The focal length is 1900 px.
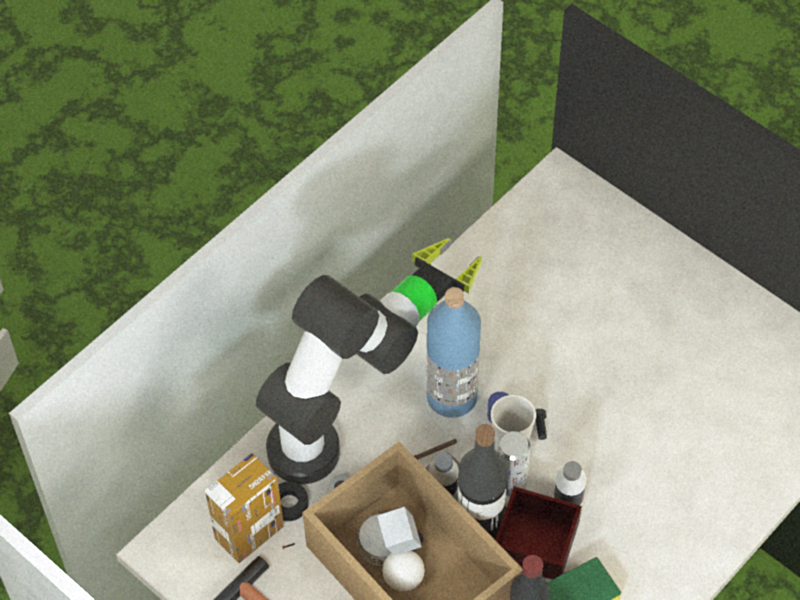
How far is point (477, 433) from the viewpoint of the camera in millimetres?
2875

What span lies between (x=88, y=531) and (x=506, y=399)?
2.605ft

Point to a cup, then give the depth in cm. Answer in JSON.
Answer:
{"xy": [512, 416], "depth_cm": 317.7}

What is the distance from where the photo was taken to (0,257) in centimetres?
446.4

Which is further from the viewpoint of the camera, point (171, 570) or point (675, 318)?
point (675, 318)

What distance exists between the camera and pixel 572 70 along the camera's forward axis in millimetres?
3355

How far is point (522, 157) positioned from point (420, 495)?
1669 mm

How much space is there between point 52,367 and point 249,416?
0.866 m

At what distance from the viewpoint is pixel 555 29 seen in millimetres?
4839

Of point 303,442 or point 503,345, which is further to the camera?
point 503,345

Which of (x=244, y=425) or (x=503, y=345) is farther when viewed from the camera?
(x=244, y=425)

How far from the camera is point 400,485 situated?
3160mm

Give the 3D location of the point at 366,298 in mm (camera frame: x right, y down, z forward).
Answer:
(-55, -2, 3113)

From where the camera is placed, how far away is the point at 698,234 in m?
3.414

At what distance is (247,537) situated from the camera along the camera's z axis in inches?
119.97

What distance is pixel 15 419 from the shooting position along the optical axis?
9.652ft

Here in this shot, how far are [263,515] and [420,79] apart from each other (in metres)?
0.828

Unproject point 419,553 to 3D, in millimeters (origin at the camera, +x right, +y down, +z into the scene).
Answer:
(32, 414, 3094)
